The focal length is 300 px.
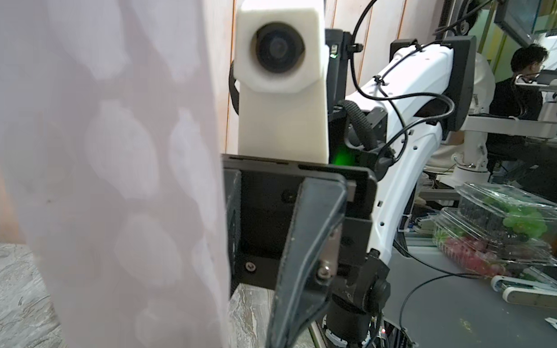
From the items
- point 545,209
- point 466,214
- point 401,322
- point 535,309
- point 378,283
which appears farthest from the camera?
point 466,214

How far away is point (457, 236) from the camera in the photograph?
30.04 inches

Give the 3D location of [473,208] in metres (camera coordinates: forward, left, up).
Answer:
(0.747, -0.415, -0.075)

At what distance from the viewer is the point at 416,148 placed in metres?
0.452

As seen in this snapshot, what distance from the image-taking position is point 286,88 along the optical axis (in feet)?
0.428

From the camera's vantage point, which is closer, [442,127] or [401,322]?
[442,127]

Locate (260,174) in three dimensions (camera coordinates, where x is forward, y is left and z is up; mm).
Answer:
(153, 11, -1)

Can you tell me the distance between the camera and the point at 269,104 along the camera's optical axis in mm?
153

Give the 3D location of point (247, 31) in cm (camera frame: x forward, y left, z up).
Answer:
(11.7, 1.3, 5.0)

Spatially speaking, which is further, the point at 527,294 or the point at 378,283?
the point at 527,294

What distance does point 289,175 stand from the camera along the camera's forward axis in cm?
15.2

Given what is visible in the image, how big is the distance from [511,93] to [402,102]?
1.602ft

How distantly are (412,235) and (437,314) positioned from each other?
0.305m

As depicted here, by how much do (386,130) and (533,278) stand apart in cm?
59.9

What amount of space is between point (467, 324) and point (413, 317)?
0.087 meters

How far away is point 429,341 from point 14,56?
0.598 metres

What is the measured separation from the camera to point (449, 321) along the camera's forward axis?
561 millimetres

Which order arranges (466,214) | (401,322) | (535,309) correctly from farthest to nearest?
(466,214) → (535,309) → (401,322)

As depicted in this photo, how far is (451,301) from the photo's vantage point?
0.614m

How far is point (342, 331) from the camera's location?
17.71 inches

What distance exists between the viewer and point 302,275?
119 mm

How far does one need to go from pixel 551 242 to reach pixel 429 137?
440 mm
